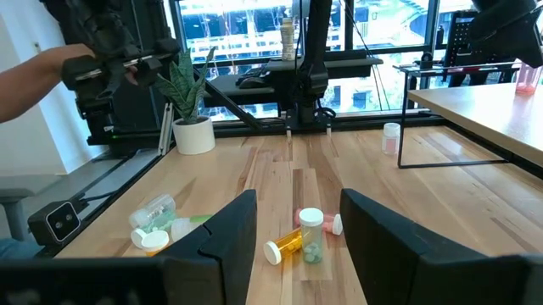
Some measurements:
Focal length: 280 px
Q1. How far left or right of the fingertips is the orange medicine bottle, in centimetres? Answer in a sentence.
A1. Relative to the jaws, the side-to-side position of the orange medicine bottle is 0.8 centimetres left.

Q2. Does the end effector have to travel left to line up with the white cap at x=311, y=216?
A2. no

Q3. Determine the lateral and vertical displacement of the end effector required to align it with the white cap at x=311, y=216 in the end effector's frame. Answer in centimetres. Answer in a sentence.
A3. The sideways and vertical offset from the gripper's axis to the white cap at x=311, y=216 is 2.5 centimetres right and 11.1 centimetres down.

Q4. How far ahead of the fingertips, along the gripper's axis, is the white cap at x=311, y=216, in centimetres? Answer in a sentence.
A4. The approach-axis offset between the TCP and the white cap at x=311, y=216 is 15.6 centimetres.

